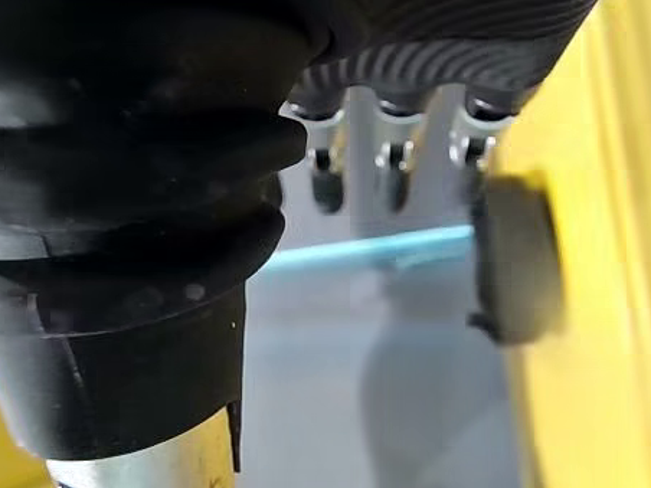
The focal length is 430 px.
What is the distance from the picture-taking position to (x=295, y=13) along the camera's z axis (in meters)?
0.058

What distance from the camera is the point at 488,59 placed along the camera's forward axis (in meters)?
0.089

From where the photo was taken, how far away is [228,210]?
68 mm

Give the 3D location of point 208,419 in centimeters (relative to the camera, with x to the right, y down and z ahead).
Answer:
(-2.1, 3.2, 7.8)

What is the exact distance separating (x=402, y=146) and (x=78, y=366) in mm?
129

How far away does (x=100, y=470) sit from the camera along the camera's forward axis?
74 mm

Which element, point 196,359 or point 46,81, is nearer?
point 46,81

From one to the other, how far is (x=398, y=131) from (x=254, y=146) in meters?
0.102

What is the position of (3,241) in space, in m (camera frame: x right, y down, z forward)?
(-0.040, 0.000, 0.055)

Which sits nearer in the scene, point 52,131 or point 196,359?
point 52,131

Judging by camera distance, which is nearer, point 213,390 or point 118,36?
point 118,36

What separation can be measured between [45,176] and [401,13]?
0.192 ft

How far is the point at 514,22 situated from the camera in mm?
79

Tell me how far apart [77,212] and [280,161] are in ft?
0.094

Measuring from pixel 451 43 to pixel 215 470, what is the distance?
0.094 m

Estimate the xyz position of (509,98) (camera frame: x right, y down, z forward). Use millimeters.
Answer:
(46, -36, 109)

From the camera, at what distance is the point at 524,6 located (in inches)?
2.93

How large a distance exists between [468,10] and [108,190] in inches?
2.54

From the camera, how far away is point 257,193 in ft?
0.243

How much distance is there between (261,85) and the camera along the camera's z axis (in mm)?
62

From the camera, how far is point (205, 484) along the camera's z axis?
8.3 centimetres
